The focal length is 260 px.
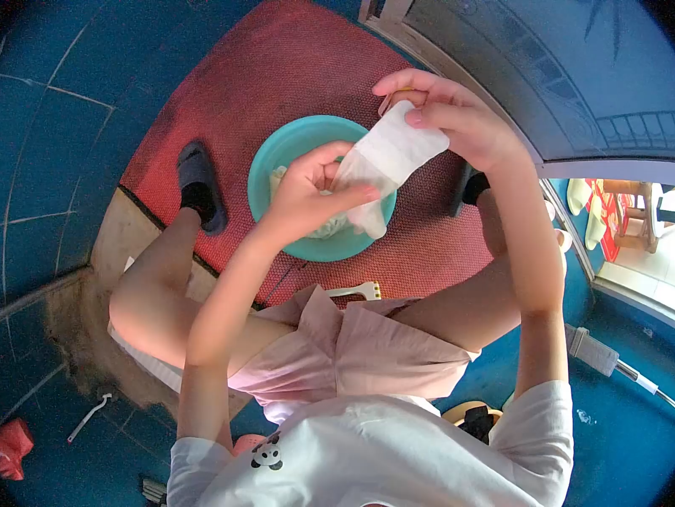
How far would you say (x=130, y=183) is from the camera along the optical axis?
60.2 centimetres

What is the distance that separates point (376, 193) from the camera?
0.709ft

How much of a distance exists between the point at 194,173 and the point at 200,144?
8.6 cm

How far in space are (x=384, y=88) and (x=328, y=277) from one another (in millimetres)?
599

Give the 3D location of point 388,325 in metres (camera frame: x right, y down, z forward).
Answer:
(0.085, 0.121, 0.418)

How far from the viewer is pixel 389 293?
769 mm

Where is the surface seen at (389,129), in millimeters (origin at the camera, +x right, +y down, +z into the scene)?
(42, -100, 189)

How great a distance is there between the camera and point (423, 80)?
0.563 feet

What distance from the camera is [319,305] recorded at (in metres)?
0.489

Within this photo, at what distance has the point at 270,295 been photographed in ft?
2.385

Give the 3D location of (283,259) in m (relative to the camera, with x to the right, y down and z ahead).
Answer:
(-0.151, 0.018, 0.719)

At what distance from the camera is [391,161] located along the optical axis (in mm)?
210

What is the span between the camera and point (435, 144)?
0.612ft

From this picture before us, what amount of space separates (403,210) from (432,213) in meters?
0.085

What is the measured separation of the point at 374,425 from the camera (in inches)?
7.71

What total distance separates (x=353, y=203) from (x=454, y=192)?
21.92 inches
